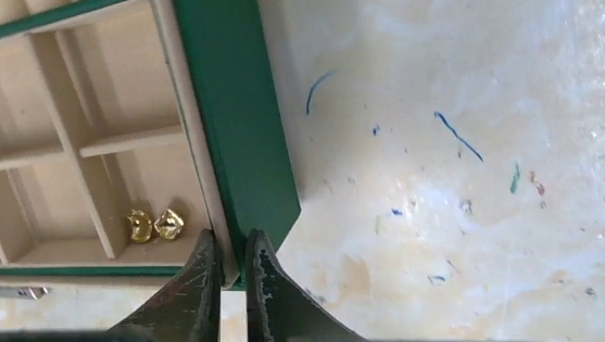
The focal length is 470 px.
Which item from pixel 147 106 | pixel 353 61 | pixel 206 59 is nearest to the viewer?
pixel 206 59

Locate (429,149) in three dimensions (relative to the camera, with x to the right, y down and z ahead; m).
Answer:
(0.047, -0.008, 0.182)

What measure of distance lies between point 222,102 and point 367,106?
0.064 metres

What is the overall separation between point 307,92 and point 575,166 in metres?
0.097

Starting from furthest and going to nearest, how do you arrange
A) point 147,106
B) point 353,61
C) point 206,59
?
point 353,61 > point 147,106 > point 206,59

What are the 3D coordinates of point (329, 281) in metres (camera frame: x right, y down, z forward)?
(0.012, 0.050, 0.216)

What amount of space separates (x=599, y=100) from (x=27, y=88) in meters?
0.196

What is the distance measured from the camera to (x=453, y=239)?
0.194m

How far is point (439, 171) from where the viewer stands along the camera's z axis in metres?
0.184

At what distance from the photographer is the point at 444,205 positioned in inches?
7.44

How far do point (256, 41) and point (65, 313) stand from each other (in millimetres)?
215

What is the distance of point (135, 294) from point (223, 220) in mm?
144

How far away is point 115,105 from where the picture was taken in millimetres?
157

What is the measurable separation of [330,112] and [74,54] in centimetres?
9.6

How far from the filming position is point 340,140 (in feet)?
0.620

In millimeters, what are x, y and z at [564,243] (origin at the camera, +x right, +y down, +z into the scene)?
(96, 27, 183)

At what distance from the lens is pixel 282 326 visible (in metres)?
0.076

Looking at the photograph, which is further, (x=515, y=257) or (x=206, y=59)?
(x=515, y=257)

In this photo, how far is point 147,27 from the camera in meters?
0.146

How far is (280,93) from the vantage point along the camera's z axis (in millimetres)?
187

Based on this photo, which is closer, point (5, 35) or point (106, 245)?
point (5, 35)

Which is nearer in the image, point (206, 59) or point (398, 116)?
point (206, 59)

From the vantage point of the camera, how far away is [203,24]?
0.132 meters
